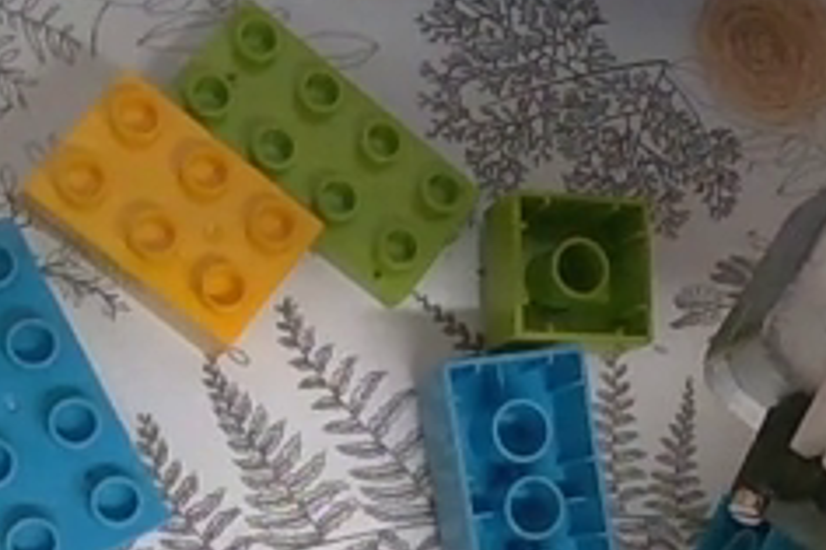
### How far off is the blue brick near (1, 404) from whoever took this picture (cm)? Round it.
~24 cm.

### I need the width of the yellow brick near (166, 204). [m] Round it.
~0.03 m.

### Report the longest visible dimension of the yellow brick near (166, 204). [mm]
~48 mm.

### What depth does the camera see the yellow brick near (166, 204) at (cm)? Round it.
~26 cm.

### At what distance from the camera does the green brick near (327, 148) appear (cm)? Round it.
~28 cm.

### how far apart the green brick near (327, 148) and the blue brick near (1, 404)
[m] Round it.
~0.08 m.

